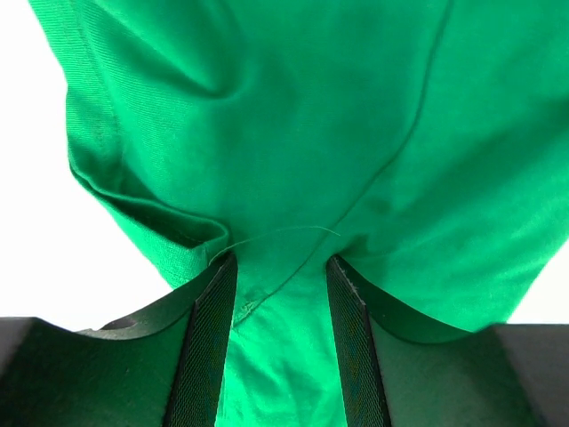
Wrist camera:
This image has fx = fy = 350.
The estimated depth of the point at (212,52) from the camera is 11.1 cm.
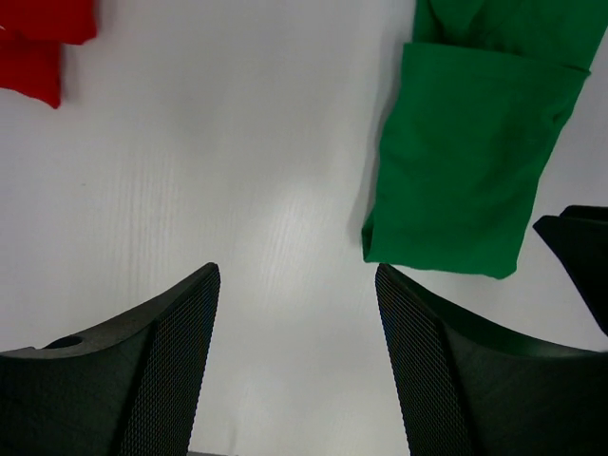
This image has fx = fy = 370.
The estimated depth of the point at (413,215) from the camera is 32.9 cm.
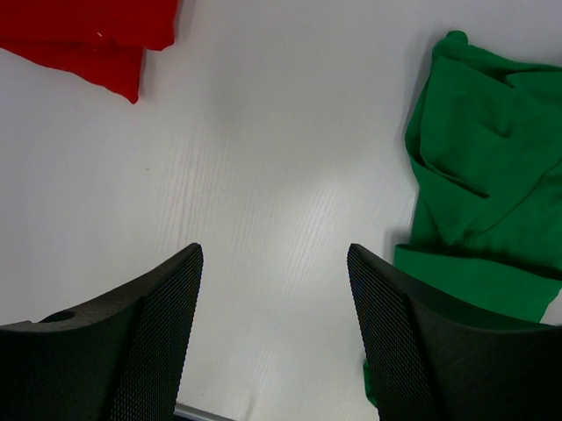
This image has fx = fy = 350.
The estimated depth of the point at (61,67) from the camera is 31.9 cm.
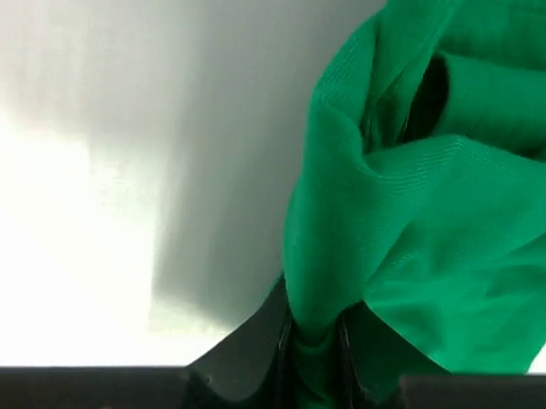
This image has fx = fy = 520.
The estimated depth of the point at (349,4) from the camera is 15.5 cm.
